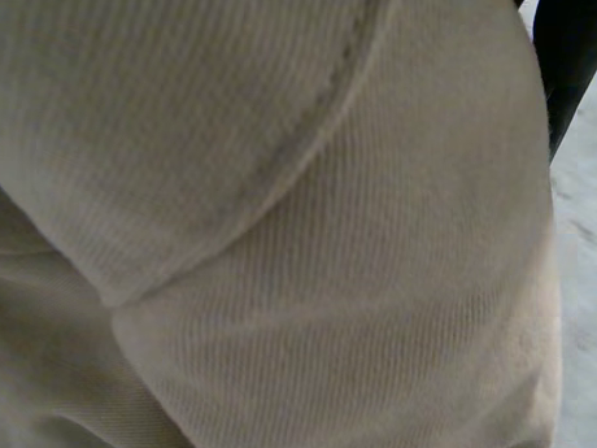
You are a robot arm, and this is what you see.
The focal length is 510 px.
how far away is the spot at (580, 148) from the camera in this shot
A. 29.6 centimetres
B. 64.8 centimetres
B
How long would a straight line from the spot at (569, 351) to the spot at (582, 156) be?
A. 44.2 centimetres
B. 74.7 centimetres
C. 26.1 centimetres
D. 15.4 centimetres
C
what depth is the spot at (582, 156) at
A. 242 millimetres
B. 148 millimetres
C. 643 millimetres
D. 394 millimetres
C
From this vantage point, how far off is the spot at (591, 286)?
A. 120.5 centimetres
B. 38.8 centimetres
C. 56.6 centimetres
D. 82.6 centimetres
C
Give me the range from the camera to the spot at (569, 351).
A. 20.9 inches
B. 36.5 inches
A
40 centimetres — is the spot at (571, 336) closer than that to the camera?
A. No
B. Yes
A
